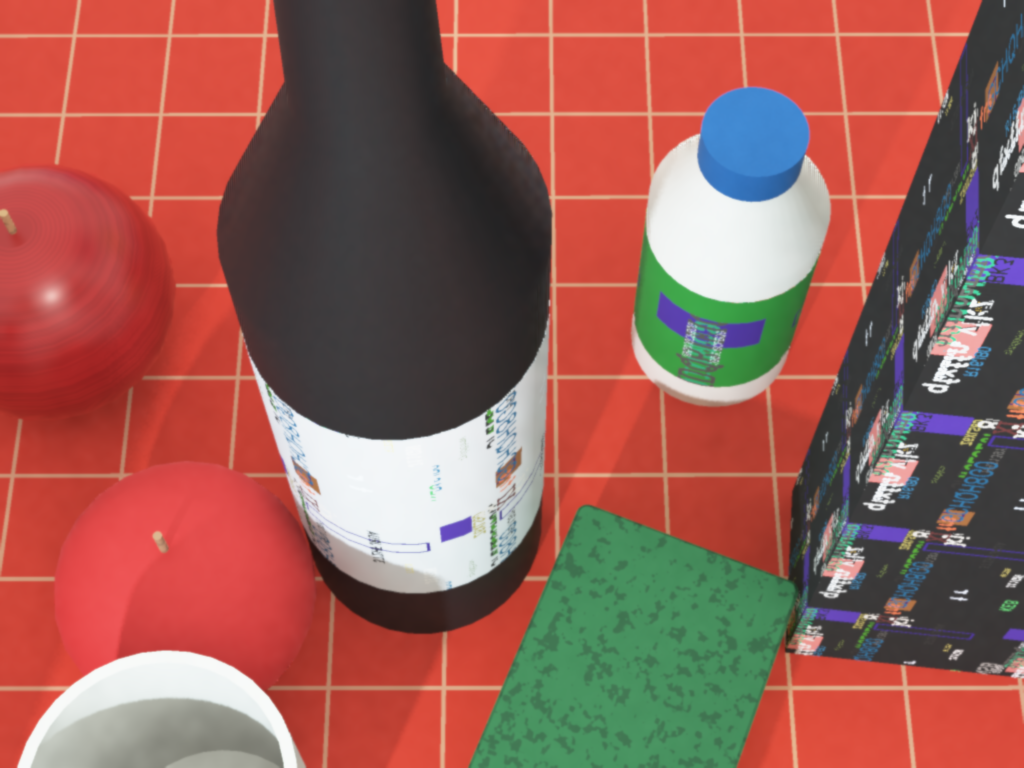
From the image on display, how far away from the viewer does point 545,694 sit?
0.484 metres

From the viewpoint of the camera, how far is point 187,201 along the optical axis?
60.2 cm

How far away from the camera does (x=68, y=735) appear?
435 mm

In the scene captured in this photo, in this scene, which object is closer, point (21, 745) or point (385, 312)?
point (385, 312)

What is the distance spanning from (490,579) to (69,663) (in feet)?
0.450

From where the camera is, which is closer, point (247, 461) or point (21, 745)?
point (21, 745)

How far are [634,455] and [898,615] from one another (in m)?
0.110

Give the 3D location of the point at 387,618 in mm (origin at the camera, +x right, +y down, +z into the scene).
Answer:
(-39, 73, 522)

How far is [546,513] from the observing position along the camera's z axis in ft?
1.802

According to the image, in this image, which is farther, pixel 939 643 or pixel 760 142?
pixel 939 643

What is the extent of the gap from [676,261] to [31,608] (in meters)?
0.232

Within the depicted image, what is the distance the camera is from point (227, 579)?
469mm

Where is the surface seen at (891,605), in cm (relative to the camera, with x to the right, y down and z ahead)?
(10.8, 6.3, 47.8)

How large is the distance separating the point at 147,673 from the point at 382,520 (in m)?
0.072

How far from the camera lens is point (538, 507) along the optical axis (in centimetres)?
50.7

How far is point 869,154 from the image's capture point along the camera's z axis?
610 mm

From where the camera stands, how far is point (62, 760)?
43.9 centimetres

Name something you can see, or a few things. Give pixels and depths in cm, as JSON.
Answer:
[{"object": "bottle", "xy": [729, 251], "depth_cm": 48.4}]
